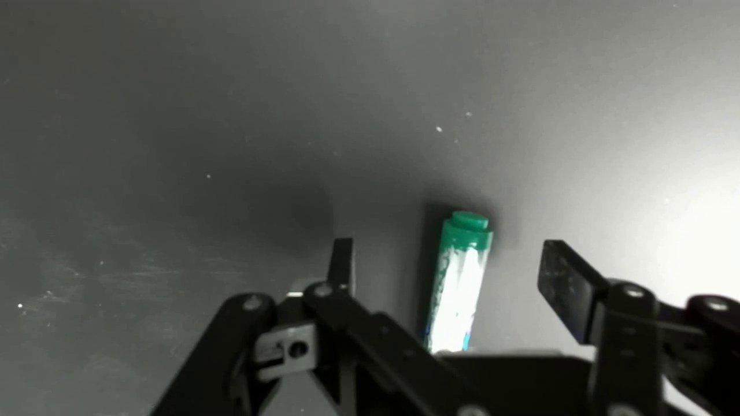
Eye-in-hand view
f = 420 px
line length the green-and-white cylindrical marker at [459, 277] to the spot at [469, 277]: 0.4 cm
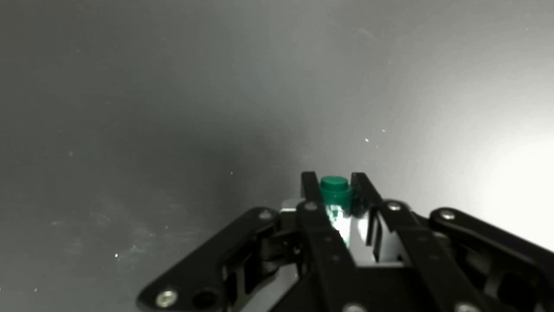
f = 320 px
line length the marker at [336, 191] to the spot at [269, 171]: 7.0 cm
